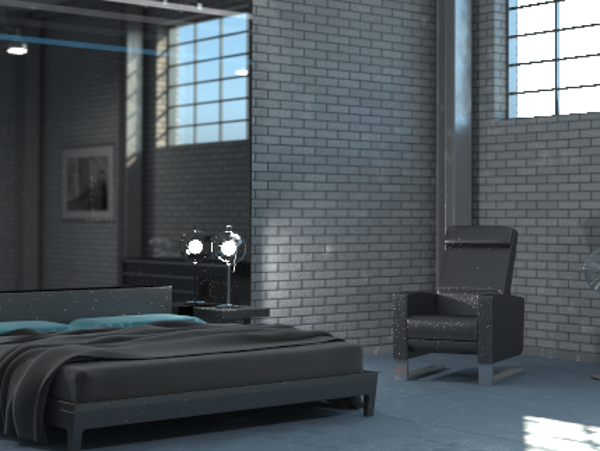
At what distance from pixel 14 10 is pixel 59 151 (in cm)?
98

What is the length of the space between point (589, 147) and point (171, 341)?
4.29m

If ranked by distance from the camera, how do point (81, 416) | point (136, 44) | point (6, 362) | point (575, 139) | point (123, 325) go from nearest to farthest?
point (81, 416), point (6, 362), point (123, 325), point (136, 44), point (575, 139)

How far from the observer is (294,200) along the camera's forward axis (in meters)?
10.0

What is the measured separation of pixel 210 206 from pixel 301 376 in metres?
2.67

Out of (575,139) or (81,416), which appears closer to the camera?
(81,416)

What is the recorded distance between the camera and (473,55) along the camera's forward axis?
428 inches

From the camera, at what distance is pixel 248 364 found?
677 centimetres

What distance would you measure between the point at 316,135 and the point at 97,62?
6.85 ft

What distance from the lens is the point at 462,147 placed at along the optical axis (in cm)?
1069

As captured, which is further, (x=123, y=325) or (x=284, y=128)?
(x=284, y=128)

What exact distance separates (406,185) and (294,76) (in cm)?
148

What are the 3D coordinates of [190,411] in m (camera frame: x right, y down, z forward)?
(-0.56, 0.95, 6.50)

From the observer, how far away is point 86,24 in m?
8.74

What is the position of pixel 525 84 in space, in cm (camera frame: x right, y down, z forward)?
(196, -122, 1064)

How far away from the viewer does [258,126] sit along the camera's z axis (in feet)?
32.1

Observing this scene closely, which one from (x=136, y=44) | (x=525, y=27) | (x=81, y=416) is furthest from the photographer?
(x=525, y=27)

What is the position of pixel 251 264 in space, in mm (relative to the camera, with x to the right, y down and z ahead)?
(-369, 293, 9582)

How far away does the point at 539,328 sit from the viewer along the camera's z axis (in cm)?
1026

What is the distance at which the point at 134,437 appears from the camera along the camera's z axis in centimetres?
667

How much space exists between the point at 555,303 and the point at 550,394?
2.14m

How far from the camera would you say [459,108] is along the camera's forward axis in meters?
10.7
